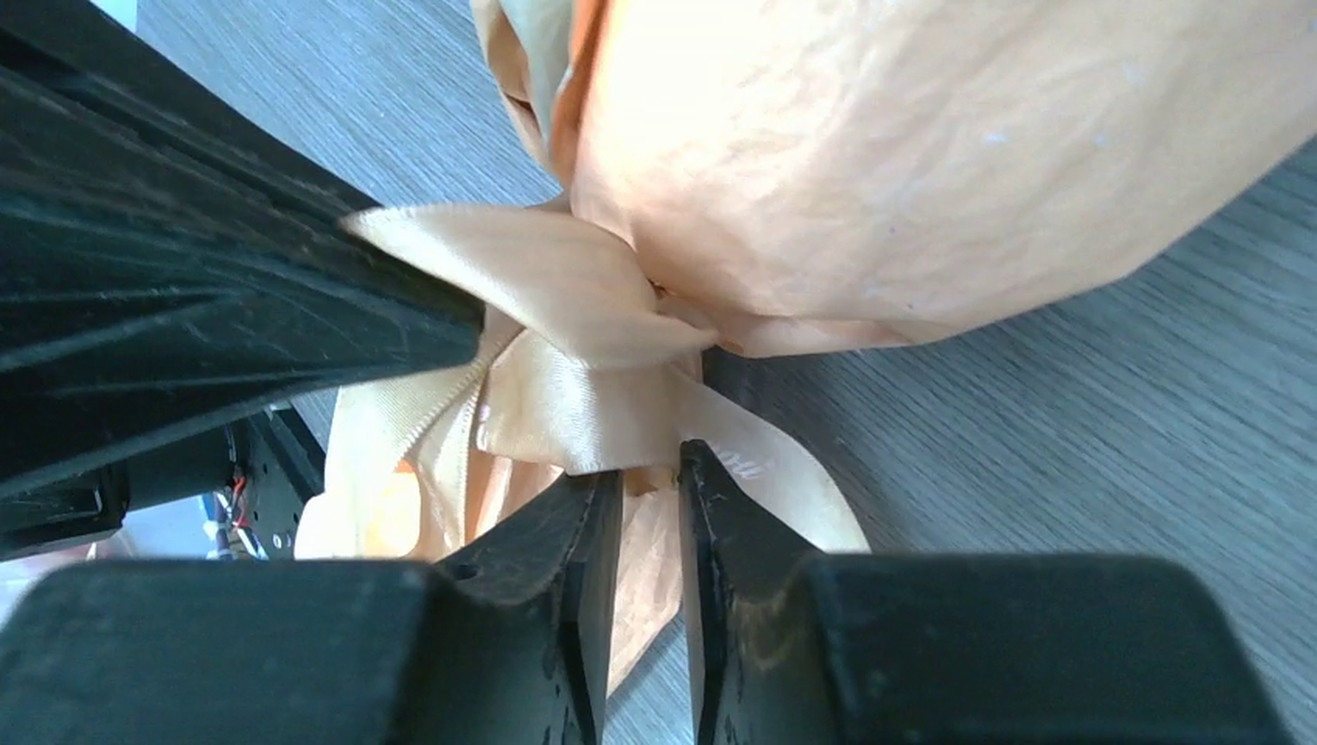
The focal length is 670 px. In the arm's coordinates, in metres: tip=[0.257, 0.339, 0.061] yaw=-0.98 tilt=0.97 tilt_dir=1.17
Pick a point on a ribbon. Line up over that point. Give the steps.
Ribbon: at (583, 396)
Spot straight below the gripper: (755, 421)
Offset right in the image: about 0.013 m (measured parallel to the ground, though from here the point appears left of the landing spot)
Offset up in the image: about 0.018 m
Image right, in the arm's axes = (cos(yaw), sin(yaw)) = (cos(-0.98), sin(-0.98)) = (0.557, -0.830)
Image up, in the arm's axes = (-sin(yaw), cos(yaw)) = (0.830, 0.557)
Move = offset right * image right + offset up * image up = 0.013 * (0.557, -0.830) + 0.018 * (0.830, 0.557) = (0.022, -0.001) m
Goal = tip + move = (0.257, 0.339) + (0.022, -0.001) = (0.279, 0.338) m
Distance to move = sqrt(0.022^2 + (-0.001)^2) = 0.022 m
Lined up to begin with (within 0.02 m)? 0.022 >= 0.02, so no
